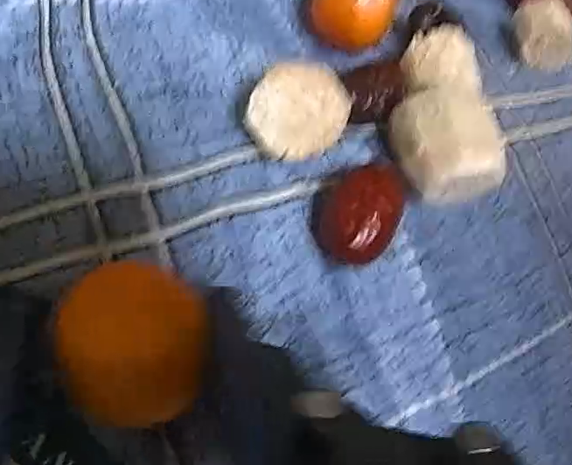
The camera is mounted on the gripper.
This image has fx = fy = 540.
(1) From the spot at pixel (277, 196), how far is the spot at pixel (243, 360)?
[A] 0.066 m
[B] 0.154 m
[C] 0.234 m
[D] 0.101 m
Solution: A
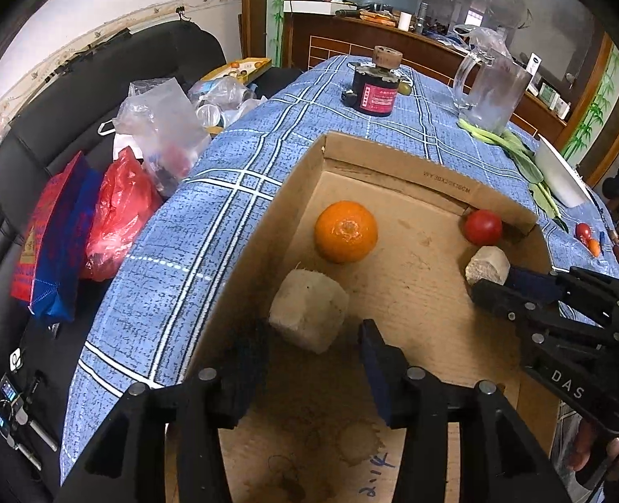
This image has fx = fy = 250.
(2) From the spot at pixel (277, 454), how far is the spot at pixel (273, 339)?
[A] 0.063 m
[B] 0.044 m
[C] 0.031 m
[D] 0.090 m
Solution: A
